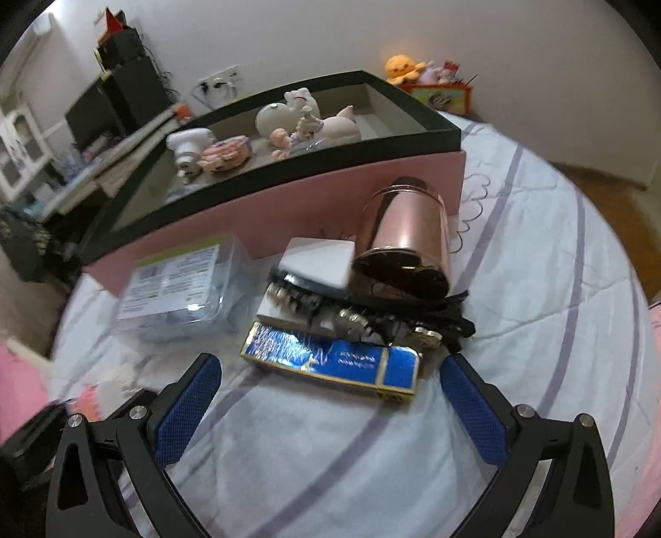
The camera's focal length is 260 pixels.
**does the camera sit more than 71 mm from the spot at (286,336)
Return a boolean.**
True

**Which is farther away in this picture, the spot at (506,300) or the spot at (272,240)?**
The spot at (272,240).

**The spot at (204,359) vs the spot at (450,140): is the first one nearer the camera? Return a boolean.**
True

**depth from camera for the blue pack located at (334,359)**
103 mm.

